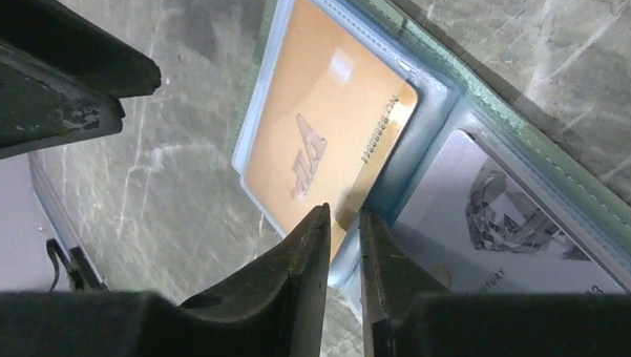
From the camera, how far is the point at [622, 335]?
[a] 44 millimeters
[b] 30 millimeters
b
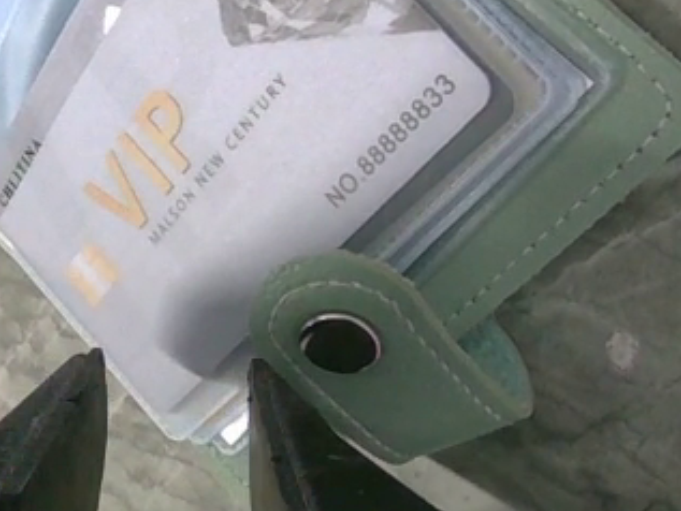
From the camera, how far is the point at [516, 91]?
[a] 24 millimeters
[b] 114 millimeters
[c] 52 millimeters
b
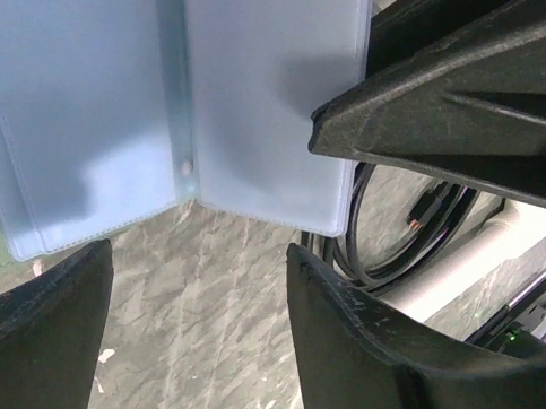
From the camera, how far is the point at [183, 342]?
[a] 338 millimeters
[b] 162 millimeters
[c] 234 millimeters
c
